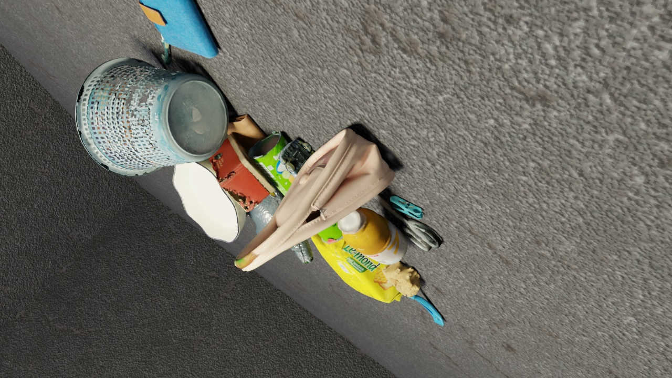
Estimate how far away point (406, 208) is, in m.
0.718
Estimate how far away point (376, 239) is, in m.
0.729
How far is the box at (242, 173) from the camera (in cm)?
88.6
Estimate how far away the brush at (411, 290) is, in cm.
102.6
